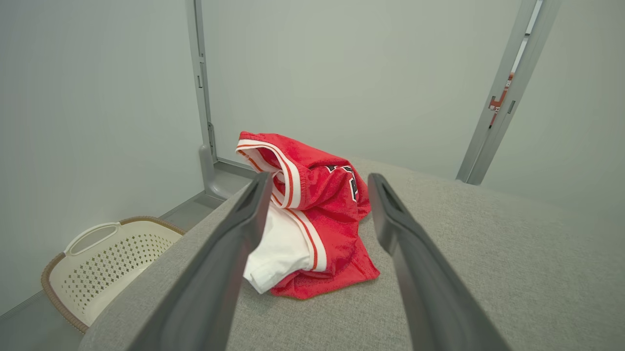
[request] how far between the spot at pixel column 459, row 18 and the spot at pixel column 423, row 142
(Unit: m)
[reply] 0.341 metres
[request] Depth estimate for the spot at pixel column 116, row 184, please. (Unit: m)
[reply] 0.572 metres
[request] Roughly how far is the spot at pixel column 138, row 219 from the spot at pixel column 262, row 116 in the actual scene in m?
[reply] 0.540 metres
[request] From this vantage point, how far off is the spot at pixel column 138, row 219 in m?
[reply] 0.615 metres
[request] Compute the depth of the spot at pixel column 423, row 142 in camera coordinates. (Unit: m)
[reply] 0.749 metres
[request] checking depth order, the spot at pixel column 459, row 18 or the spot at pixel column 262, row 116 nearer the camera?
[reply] the spot at pixel column 459, row 18
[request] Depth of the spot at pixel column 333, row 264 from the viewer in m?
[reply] 0.235 metres
